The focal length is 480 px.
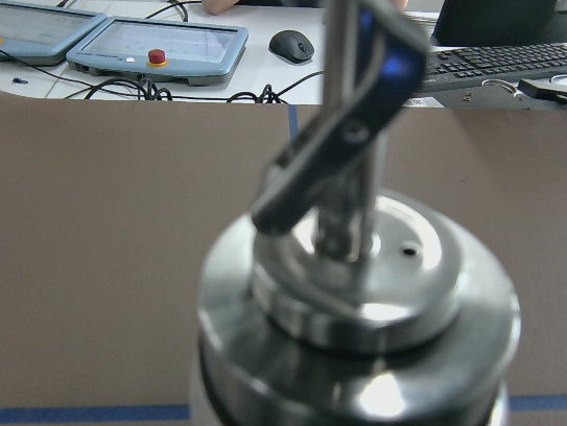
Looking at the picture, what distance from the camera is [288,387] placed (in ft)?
0.490

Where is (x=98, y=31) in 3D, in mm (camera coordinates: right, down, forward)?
(-360, -353, 934)

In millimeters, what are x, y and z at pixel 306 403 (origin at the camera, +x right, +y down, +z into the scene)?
(7, 57, 147)

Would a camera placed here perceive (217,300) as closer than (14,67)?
Yes

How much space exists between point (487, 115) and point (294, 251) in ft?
1.772

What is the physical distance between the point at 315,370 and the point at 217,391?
0.038 m

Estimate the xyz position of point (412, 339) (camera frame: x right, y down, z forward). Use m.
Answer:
(0.040, 0.040, 0.151)

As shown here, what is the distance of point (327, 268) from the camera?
0.158 metres

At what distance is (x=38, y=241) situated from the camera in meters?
0.406

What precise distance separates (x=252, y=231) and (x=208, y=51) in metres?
0.781

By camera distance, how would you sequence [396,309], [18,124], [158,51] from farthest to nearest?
1. [158,51]
2. [18,124]
3. [396,309]

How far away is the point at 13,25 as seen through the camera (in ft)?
3.094

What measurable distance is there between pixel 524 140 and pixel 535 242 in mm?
188

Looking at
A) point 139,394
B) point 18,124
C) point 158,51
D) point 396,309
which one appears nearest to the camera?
point 396,309

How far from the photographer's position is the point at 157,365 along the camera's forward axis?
1.072 feet

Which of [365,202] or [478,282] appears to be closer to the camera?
[365,202]

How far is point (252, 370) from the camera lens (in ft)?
0.505

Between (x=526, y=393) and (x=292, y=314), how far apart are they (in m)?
0.253

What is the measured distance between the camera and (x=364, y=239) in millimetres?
159

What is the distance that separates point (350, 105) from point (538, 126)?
569 mm

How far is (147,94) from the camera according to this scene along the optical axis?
777mm

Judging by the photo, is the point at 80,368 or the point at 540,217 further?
the point at 540,217

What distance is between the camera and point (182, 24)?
3.229 feet
